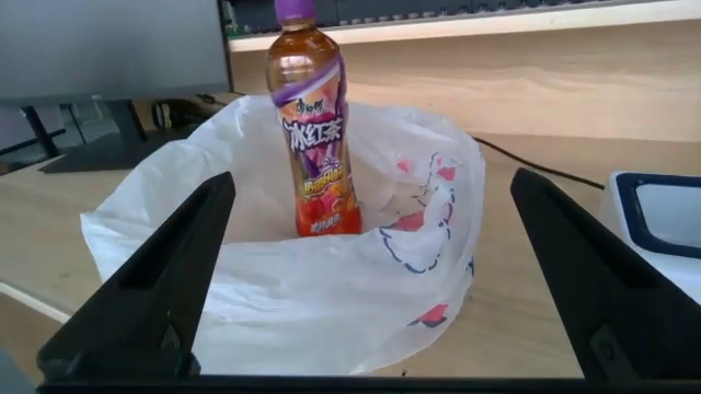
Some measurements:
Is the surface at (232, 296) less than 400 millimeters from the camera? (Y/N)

Y

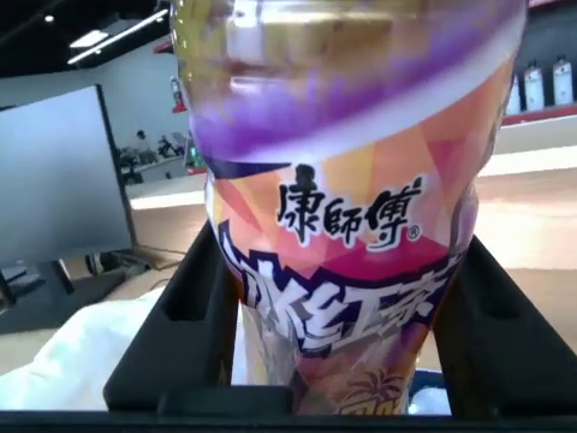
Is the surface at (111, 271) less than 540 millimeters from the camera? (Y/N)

N

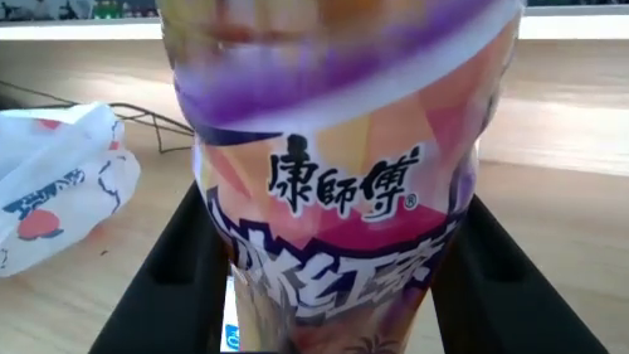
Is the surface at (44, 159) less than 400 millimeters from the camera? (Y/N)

Y

